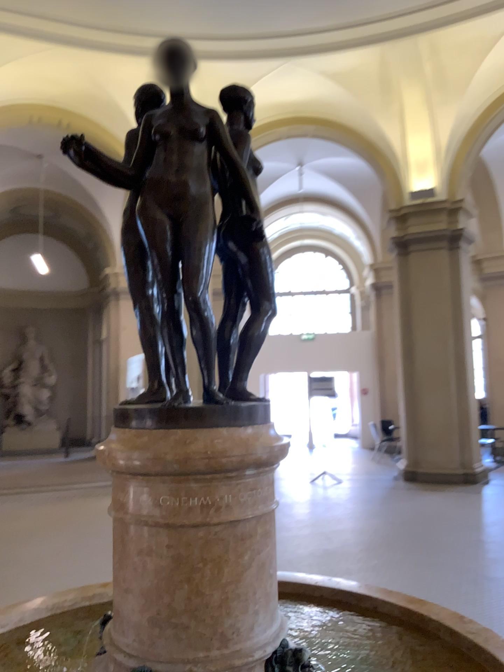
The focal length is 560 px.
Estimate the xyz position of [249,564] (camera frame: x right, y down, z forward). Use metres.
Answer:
(-0.01, 0.58, 1.41)

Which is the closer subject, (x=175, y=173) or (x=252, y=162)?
(x=175, y=173)

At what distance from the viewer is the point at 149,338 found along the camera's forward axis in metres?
1.57

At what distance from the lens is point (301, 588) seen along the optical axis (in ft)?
7.59

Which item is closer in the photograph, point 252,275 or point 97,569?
point 252,275

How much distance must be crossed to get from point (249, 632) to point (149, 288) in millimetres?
906

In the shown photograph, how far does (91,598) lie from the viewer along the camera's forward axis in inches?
87.8

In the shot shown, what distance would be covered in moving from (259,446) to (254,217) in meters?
0.62

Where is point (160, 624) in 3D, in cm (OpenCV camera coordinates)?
(-22, 69, 134)

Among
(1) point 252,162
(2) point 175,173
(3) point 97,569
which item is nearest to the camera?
(2) point 175,173

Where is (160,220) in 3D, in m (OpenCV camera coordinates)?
(-0.24, -0.29, 1.45)

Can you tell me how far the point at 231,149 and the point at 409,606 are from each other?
168cm

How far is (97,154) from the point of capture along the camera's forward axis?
1537 millimetres

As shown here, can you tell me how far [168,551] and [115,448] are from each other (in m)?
0.28

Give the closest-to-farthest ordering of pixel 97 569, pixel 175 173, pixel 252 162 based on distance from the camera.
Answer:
1. pixel 175 173
2. pixel 252 162
3. pixel 97 569

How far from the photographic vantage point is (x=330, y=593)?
226cm

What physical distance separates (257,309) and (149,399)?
399mm

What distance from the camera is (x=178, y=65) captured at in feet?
4.89

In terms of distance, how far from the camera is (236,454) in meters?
1.37

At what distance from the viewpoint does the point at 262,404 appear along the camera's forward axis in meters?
1.54

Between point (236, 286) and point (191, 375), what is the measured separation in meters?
0.38

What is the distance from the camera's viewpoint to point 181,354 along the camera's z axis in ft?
4.78
